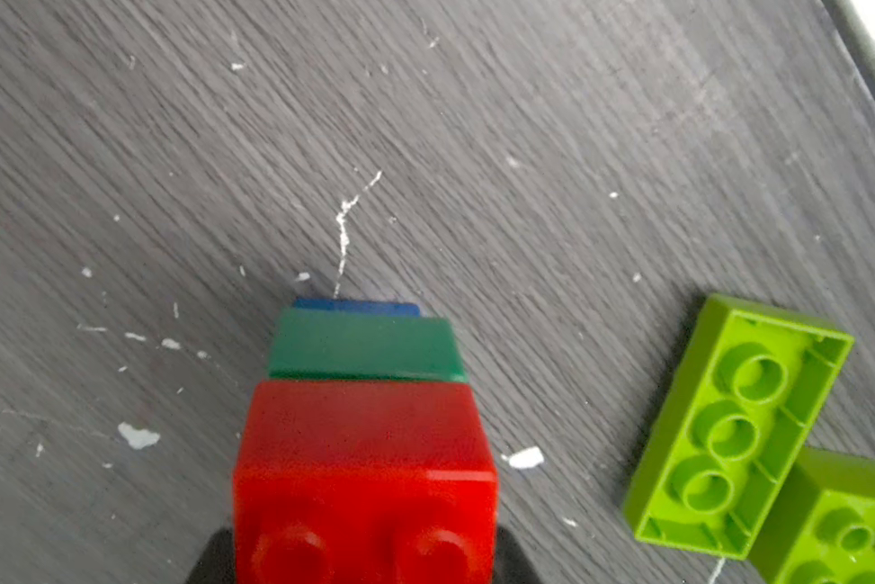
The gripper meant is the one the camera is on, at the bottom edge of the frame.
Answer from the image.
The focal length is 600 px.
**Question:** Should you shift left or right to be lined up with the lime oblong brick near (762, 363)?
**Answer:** right

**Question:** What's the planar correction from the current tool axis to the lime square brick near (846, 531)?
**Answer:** 12.2 centimetres to the right, 4.1 centimetres down

